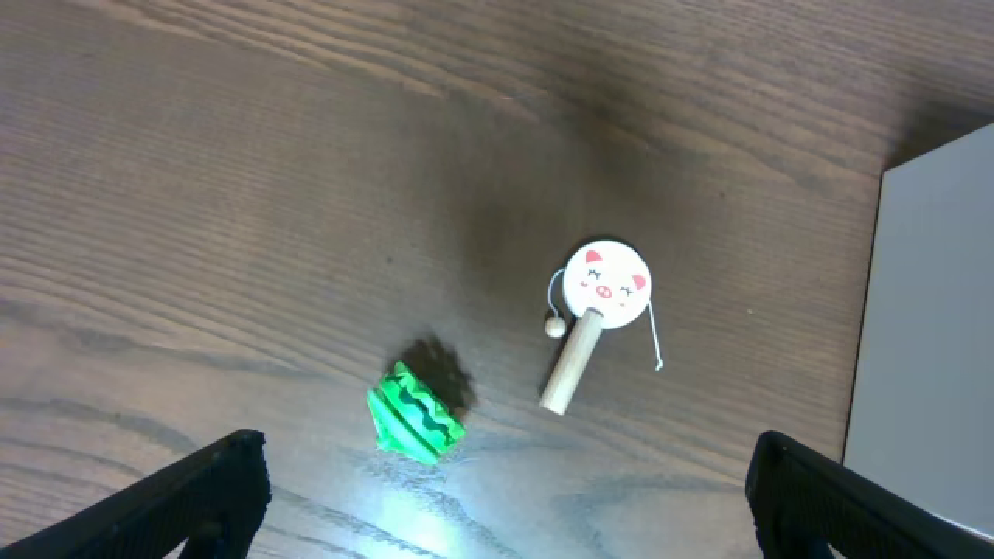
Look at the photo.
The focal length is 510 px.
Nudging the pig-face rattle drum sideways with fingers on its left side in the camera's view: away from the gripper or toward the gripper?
Away from the gripper.

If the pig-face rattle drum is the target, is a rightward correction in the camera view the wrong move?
No.

